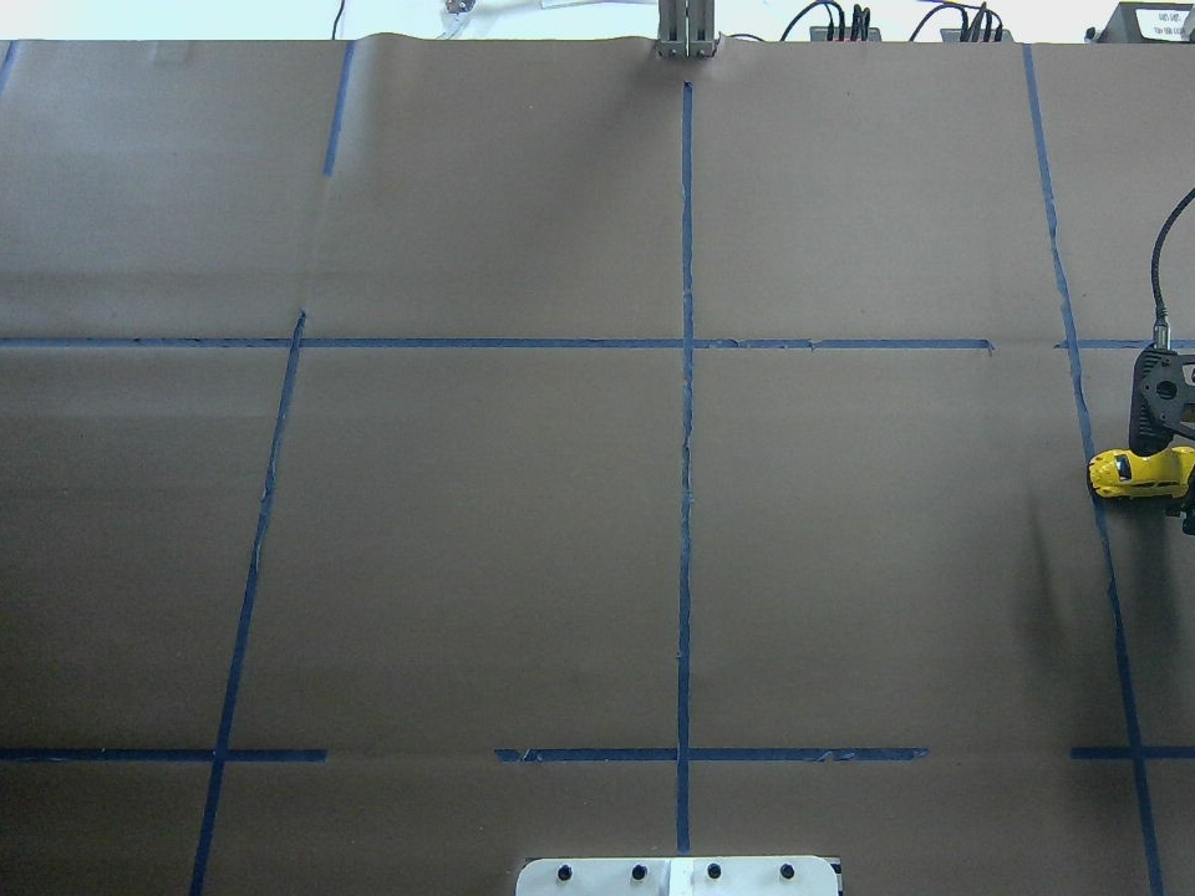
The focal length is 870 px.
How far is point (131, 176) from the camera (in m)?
0.97
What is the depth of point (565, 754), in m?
0.76
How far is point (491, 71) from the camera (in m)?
1.02
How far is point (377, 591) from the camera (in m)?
0.80
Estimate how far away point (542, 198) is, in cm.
96.8
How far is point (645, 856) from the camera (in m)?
0.72
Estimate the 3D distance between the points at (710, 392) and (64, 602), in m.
0.63
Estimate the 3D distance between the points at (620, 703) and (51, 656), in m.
0.51
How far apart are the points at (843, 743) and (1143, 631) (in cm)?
29.6
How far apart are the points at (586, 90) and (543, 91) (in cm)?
5.1
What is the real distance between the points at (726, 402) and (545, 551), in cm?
23.0
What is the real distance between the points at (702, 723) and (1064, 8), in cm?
108.1
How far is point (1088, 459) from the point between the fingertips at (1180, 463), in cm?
8.0
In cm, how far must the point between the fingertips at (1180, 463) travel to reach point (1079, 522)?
10.3
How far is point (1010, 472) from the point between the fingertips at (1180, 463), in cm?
14.9
